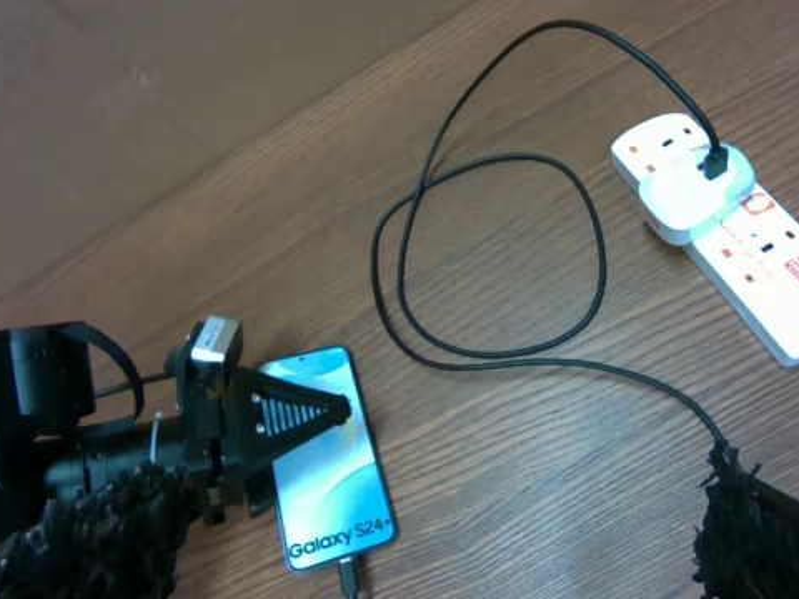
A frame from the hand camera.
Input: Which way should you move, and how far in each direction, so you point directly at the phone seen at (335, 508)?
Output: 0.085 meters left / 0.228 meters down
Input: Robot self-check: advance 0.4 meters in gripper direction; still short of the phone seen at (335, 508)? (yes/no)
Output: no
